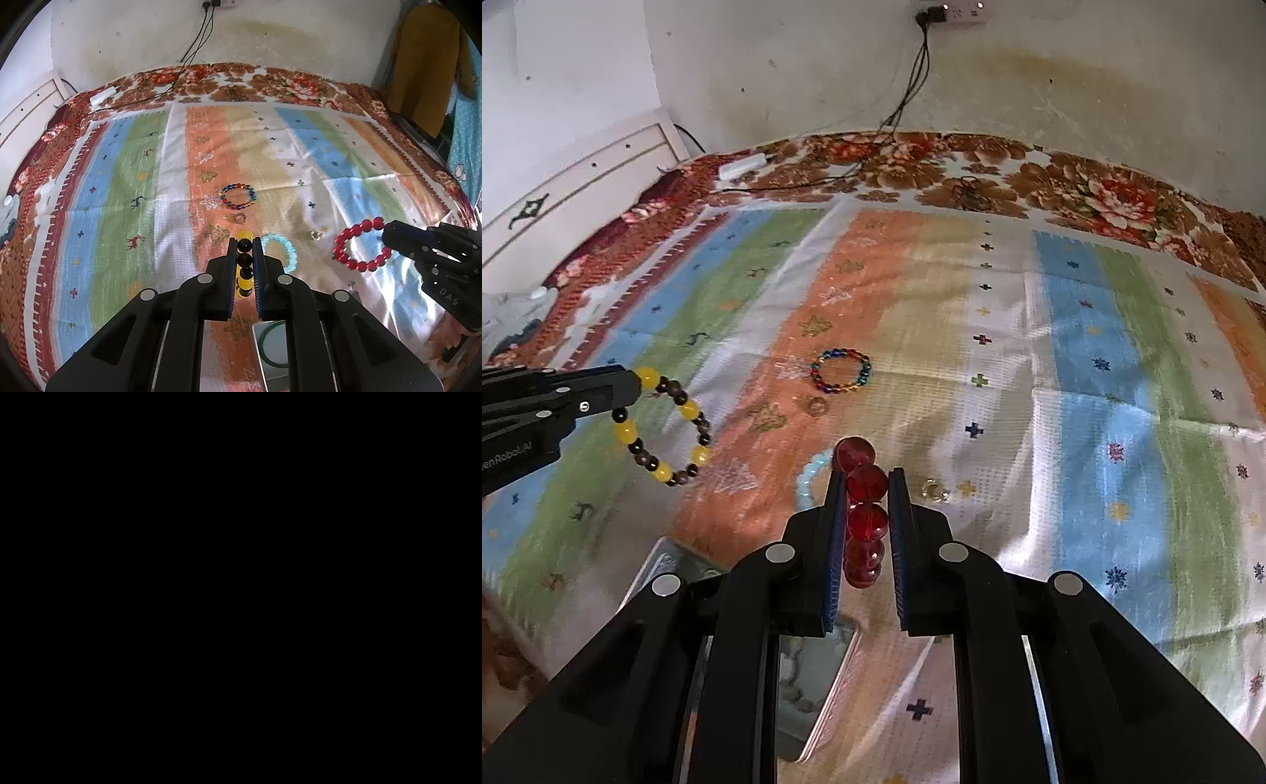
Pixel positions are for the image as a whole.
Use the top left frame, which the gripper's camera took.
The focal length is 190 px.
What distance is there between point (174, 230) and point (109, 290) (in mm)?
155

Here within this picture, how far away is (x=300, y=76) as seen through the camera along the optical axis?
80.7 cm

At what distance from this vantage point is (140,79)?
2.197 feet

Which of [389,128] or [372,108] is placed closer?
[389,128]

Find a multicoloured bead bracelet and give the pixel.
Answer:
(238, 197)

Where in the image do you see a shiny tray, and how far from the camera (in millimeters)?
(271, 347), 189 millimeters

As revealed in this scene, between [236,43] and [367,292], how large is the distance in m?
1.076

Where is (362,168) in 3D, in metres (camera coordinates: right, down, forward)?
(0.351, -0.090, 0.464)

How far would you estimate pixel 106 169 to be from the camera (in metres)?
0.358

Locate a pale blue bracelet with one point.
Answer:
(289,249)

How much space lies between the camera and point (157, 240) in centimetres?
27.3

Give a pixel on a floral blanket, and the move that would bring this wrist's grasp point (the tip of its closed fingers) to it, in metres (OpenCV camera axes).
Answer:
(271, 81), offset (0.130, -0.608, 0.634)

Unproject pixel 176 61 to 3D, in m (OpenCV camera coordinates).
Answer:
(-0.341, -0.699, 0.697)

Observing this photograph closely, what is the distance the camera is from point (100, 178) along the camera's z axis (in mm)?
339

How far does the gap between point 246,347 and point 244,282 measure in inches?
6.37

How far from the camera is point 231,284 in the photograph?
7.8 centimetres

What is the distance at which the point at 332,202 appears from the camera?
14.17 inches

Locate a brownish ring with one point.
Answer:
(240, 217)

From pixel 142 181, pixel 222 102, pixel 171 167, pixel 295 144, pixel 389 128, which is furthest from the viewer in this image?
pixel 389 128

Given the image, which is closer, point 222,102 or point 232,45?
point 222,102

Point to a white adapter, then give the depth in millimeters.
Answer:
[103,94], 593 millimeters

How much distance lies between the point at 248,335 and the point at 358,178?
449 millimetres

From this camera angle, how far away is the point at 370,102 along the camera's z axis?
82.5cm
